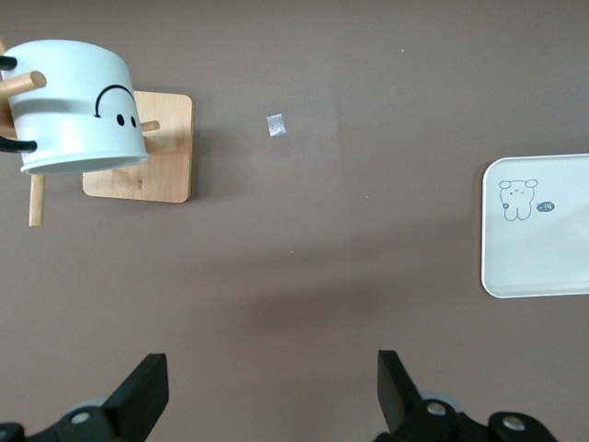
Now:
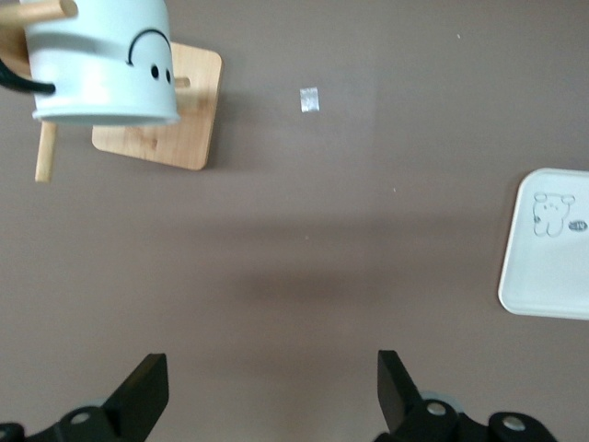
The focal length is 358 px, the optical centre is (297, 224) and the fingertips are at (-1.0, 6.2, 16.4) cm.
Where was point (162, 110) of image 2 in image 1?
[131, 151]
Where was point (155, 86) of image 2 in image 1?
[122, 131]
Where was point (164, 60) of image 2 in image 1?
[128, 109]
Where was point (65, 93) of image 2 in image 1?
[46, 147]
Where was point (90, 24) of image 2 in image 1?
[60, 88]
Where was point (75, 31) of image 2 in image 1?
[48, 96]
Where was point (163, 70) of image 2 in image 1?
[128, 117]
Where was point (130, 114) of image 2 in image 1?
[102, 158]
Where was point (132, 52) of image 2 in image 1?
[98, 106]
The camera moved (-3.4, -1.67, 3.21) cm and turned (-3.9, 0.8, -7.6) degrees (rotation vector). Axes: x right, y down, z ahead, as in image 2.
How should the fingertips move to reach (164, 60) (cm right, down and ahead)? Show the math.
Same point in image 1: (128, 109)
Lens distortion: small
With the camera's turn undone = (128, 109) rotated by (3.9, -0.8, 7.6) degrees = (136, 58)
Shift in x = 136 - 164 = -28 px
Pixels from centre = 136 - 297 = -161 px
Depth = (focal length * move right - pixels from centre * move ahead) / shift = (358 * (-3.4) - (-161) * 3.21) / (-28) = (-1217.2 - (-516.81)) / (-28) = -700.39 / (-28) = 25.0 cm
Right of the camera ≈ -9.5 cm
Down from the camera ≈ -11.6 cm
Offset = (right, down, depth) - fingertips = (-9.5, -11.6, 25.0) - (-1.0, 6.2, 16.4) = (-8.5, -17.8, 8.6) cm
Between the fingers? no
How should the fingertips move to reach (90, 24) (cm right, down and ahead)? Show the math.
Same point in image 1: (60, 88)
Lens distortion: small, but the point shifts too little to triangulate reliably
Depth by eye ≈ 21.0 cm
Right of the camera ≈ -12.3 cm
Down from the camera ≈ -11.9 cm
Offset = (right, down, depth) - fingertips = (-12.3, -11.9, 21.0) - (-1.0, 6.2, 16.4) = (-11.3, -18.1, 4.6) cm
Between the fingers? no
